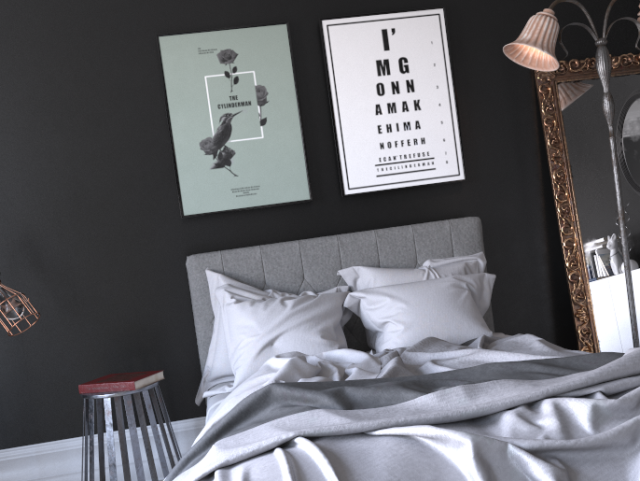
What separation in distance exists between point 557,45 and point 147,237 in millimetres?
2817

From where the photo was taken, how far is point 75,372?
483cm

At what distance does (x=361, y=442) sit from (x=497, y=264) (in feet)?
9.26

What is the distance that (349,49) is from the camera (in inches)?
198

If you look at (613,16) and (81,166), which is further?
(613,16)

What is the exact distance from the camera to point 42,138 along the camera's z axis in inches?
190

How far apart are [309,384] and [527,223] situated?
269 centimetres

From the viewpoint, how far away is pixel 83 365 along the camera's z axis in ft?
15.9

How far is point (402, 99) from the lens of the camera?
5068 millimetres

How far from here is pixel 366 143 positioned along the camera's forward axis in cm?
504

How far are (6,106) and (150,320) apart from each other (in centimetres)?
148

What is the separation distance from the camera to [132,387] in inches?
162

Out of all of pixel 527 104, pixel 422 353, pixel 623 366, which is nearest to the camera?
pixel 623 366

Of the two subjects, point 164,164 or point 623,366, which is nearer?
point 623,366

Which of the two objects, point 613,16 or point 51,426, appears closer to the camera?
point 51,426

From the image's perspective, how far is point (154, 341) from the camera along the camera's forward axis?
490cm

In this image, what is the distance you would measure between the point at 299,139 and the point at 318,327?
4.12ft

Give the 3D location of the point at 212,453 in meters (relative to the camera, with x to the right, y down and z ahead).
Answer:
(-0.35, 0.70, 2.69)

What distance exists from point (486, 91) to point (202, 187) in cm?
186

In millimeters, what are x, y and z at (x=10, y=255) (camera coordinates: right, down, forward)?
(-1789, 87, 4785)

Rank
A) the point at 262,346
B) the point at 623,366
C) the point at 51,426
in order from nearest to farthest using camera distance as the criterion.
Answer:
1. the point at 623,366
2. the point at 262,346
3. the point at 51,426

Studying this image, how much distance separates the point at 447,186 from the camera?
16.9ft

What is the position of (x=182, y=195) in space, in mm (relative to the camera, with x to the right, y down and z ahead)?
(-809, -262, 4875)
